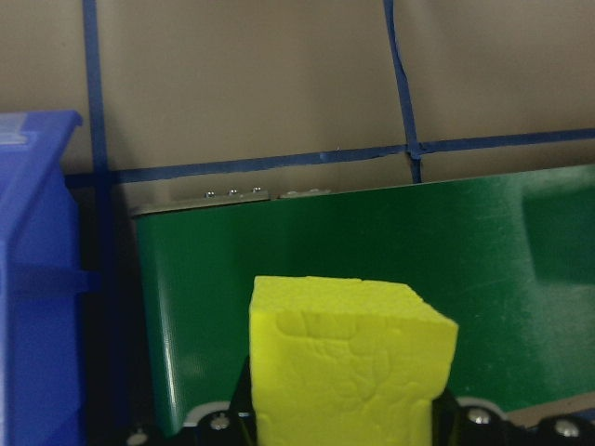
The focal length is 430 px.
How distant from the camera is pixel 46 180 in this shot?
21.9 centimetres

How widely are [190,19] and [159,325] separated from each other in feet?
0.791

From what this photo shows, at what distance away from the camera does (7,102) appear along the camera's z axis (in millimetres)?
310

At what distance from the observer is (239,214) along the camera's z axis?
258 millimetres

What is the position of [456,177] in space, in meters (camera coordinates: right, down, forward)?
(0.130, -0.038, 0.361)

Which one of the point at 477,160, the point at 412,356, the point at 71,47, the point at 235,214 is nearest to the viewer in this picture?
the point at 412,356

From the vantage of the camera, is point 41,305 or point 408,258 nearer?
point 41,305

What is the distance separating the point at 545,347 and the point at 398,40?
265 millimetres

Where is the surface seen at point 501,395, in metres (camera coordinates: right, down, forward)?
(0.124, 0.107, 0.267)

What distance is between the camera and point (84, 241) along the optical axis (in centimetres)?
30.7

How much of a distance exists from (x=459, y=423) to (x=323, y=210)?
174mm

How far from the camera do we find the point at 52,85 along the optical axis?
1.040 ft

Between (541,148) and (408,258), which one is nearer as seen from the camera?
(408,258)

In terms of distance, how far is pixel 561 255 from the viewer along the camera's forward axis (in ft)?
0.951

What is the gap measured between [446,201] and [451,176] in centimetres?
8.9

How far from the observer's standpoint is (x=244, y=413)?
0.375ft

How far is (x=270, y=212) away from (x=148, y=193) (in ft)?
0.367

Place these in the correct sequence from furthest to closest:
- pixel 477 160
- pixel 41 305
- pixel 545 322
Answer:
pixel 477 160 → pixel 545 322 → pixel 41 305

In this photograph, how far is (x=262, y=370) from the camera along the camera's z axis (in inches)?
4.36

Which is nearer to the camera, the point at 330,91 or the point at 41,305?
the point at 41,305

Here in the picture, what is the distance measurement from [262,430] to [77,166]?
269mm

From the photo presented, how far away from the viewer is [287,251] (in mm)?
260

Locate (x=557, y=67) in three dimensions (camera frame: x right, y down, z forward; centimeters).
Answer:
(23.3, -14.2, 39.1)
